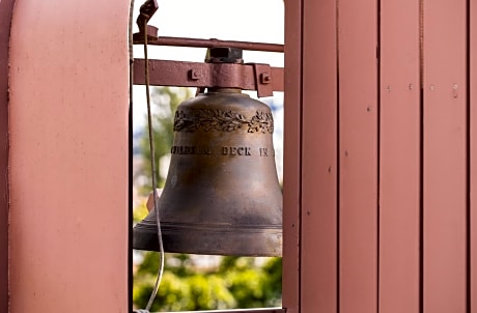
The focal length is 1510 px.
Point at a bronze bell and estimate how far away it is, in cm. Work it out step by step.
Pixel: (220, 177)
Edge pixels: (207, 252), (239, 51)
Apparent size = sqrt((239 - 207)^2 + (252 - 51)^2) = 204 px
Physical size ≈ 44.5 cm
Distance = focal length * physical size / apparent size = 1510 * 44.5 / 204 = 329.4 cm
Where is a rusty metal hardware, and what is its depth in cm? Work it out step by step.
Pixel: (211, 76)
Edge pixels: (133, 70), (282, 80)
Apparent size = sqrt((282 - 133)^2 + (80 - 70)^2) = 149 px
Physical size ≈ 33.4 cm
Distance = focal length * physical size / apparent size = 1510 * 33.4 / 149 = 338.5 cm
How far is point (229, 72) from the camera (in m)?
3.38
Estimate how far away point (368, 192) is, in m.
2.79
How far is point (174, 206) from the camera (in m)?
3.27
